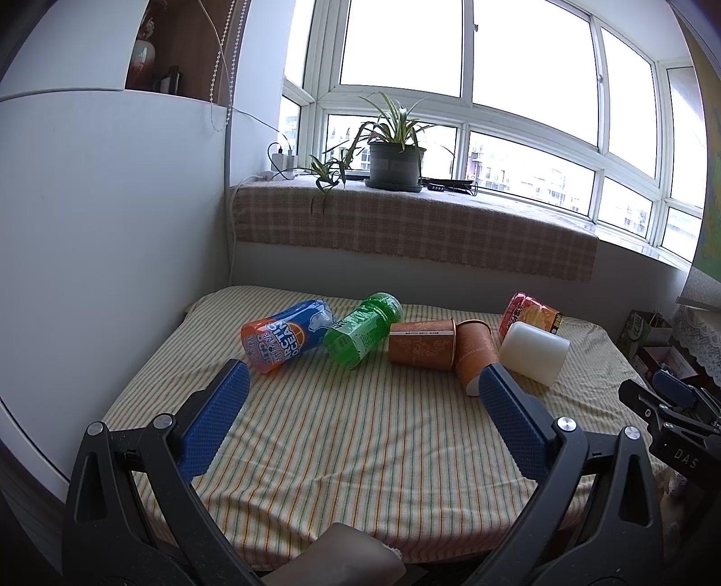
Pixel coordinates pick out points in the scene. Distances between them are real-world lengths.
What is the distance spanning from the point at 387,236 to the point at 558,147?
4.093ft

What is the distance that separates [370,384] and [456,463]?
0.145 m

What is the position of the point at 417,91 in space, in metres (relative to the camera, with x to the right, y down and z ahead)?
(0.259, -0.902, 1.037)

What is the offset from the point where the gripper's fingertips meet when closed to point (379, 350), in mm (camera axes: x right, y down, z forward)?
(27, 57, 264)

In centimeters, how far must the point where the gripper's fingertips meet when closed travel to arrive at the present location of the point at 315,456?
16.8

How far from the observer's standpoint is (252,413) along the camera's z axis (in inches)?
10.36

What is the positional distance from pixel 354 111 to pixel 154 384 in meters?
1.282

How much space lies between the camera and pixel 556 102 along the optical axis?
96.5cm

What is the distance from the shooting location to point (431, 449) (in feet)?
0.794

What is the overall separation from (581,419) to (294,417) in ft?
1.223

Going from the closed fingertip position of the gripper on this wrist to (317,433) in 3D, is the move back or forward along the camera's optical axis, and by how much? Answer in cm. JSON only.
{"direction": "forward", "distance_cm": 12.5}

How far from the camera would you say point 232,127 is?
1.686ft

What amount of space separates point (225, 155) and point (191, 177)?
0.423ft

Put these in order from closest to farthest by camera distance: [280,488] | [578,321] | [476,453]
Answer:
[280,488], [476,453], [578,321]

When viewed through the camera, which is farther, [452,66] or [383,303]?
[452,66]

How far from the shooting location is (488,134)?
3.639 ft

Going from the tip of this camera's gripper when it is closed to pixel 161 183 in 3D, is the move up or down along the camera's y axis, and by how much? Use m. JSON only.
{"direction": "up", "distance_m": 0.210}

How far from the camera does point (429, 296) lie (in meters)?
0.618

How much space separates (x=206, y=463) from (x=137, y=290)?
0.425 metres

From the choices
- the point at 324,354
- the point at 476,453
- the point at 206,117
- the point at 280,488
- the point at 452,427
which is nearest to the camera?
the point at 280,488

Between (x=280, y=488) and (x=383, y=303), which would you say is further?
(x=383, y=303)

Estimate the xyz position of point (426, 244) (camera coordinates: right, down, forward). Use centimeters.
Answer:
(13.9, -8.9, 57.8)

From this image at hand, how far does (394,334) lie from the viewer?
0.347 m

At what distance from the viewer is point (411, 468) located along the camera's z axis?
22.1cm

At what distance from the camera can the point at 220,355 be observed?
0.341 m

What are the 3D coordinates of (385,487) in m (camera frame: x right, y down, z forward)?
(0.022, 0.180, 0.200)

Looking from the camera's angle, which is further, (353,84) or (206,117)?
(353,84)
